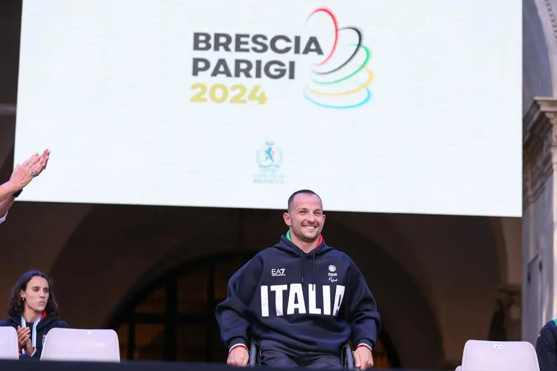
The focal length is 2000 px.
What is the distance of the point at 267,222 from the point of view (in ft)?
63.6

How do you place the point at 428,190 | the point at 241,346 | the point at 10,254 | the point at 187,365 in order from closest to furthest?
the point at 187,365, the point at 241,346, the point at 428,190, the point at 10,254

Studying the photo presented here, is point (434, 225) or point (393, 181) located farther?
point (434, 225)

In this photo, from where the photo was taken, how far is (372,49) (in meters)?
15.1

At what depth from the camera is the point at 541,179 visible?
17.9 m

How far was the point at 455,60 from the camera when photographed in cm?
1502

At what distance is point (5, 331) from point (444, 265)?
414 inches

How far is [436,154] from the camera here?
1475 centimetres

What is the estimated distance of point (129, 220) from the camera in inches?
767

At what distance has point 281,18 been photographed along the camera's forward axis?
15.2 m

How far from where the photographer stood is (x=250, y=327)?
8781 mm

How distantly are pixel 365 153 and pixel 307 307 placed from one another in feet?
20.6

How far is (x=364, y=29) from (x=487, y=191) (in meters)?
1.62

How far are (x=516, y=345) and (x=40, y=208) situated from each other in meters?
10.6

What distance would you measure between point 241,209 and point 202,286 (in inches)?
49.4

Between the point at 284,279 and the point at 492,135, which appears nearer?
the point at 284,279

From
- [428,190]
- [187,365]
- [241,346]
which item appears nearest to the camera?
[187,365]

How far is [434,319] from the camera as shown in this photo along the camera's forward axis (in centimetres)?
1947

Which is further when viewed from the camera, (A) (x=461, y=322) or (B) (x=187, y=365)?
(A) (x=461, y=322)

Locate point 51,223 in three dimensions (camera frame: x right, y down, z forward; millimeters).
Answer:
(-2196, 369, 19391)

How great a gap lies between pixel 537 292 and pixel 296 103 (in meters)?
3.82

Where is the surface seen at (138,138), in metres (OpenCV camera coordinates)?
(-1.03, -0.34, 14.70)

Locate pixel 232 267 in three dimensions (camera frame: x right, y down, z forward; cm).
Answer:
(-47, 83, 2023)
